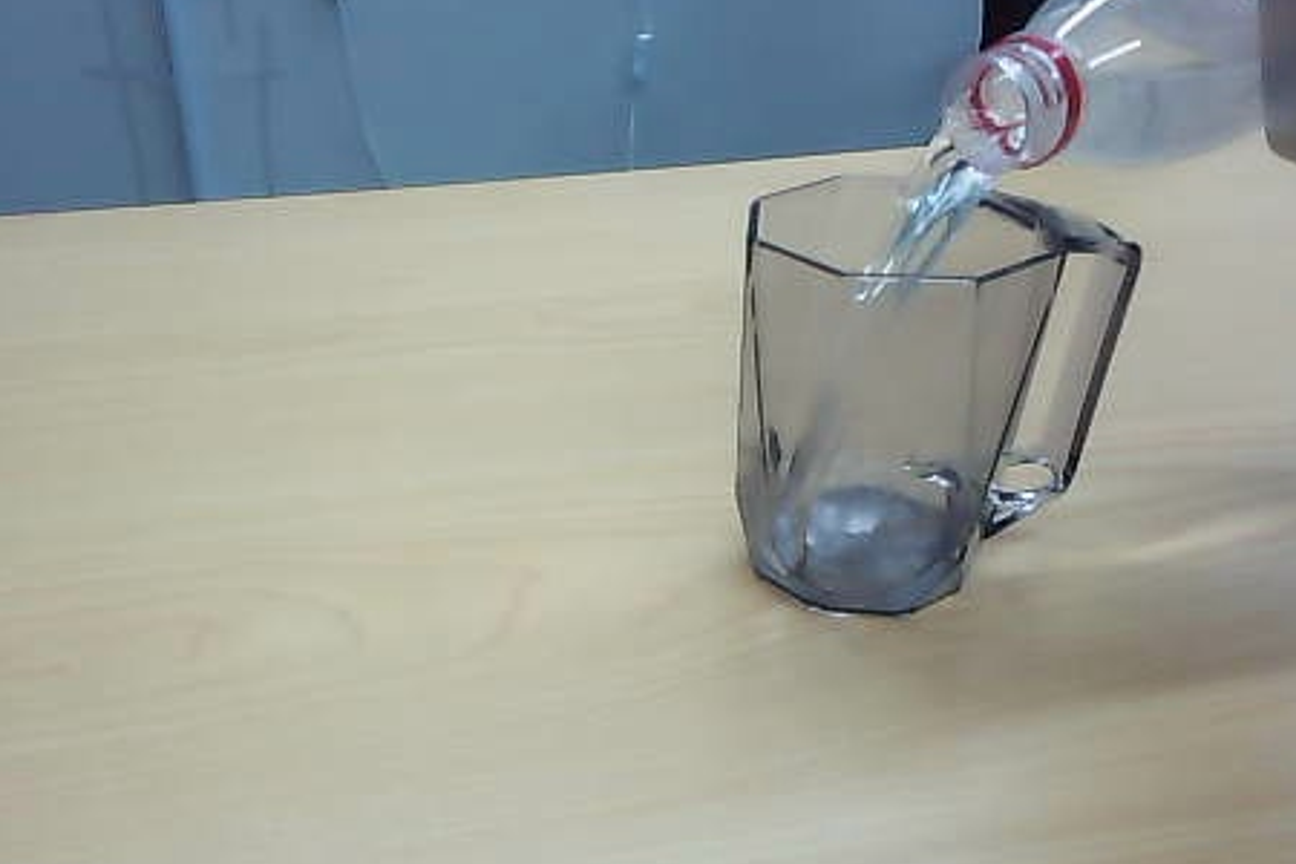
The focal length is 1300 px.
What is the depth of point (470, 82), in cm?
179.7
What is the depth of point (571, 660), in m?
0.353
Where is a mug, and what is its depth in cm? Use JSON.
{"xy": [917, 404], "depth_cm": 32.4}
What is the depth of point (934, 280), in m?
0.303
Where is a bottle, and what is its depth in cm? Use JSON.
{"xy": [1133, 67], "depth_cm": 31.0}
